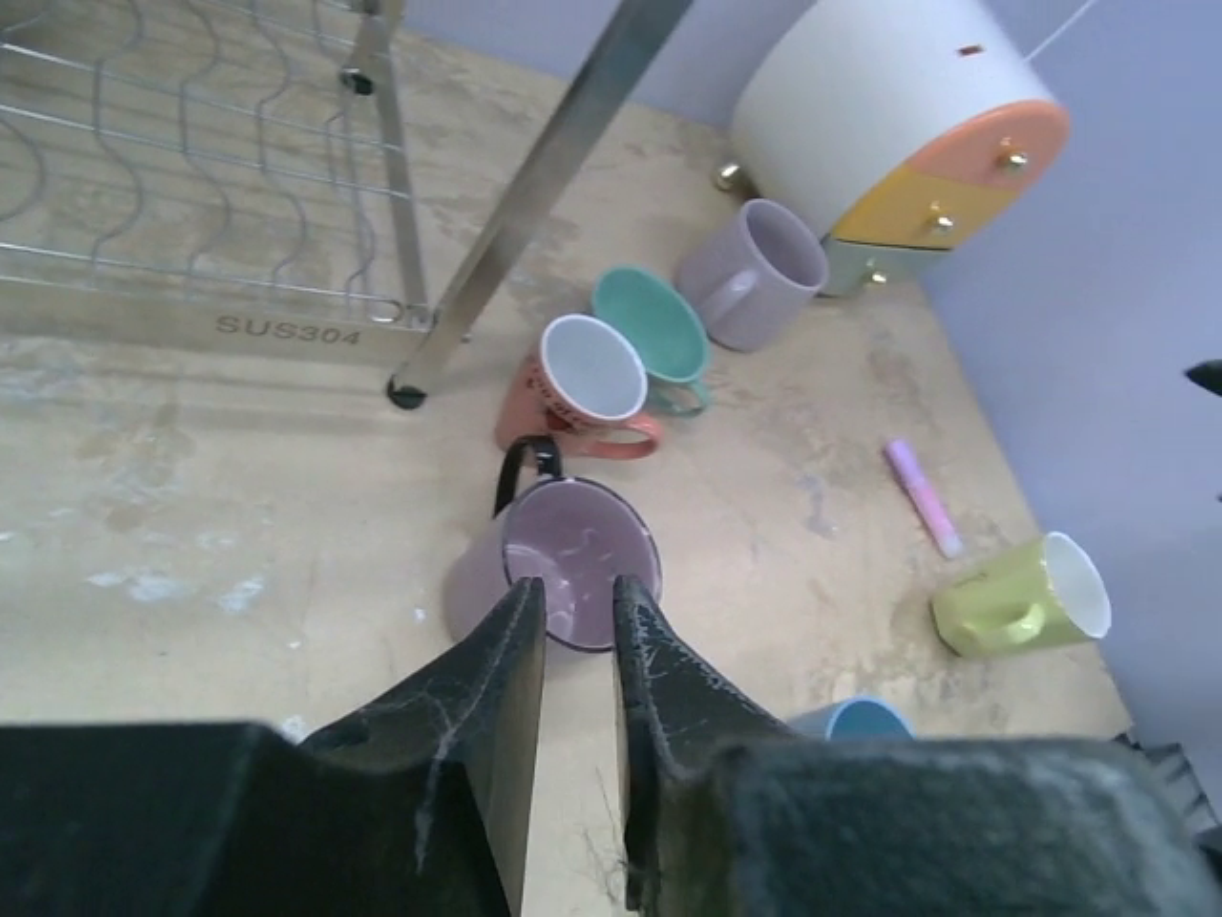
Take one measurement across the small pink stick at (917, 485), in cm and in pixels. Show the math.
True size ≈ 11.9 cm
Opposite edges: (892, 441), (956, 554)
Size in pixels = sqrt((956 - 892)^2 + (554 - 441)^2) = 130 px
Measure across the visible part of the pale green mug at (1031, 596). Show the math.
True size ≈ 12.9 cm
Opposite edges: (936, 620), (1101, 579)
Size in pixels = sqrt((1101 - 936)^2 + (620 - 579)^2) = 170 px
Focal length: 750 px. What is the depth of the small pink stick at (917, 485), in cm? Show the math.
Depth = focal length * true size / size in pixels = 750 * 11.9 / 130 = 68.7 cm
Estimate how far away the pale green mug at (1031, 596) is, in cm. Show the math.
Depth = focal length * true size / size in pixels = 750 * 12.9 / 170 = 56.9 cm
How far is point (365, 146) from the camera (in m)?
0.519
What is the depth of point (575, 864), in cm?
38.4
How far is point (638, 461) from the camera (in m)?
0.530
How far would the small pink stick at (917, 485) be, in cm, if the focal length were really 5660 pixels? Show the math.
Depth = focal length * true size / size in pixels = 5660 * 11.9 / 130 = 518.1 cm
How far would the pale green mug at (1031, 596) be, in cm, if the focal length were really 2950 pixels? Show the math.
Depth = focal length * true size / size in pixels = 2950 * 12.9 / 170 = 223.9 cm
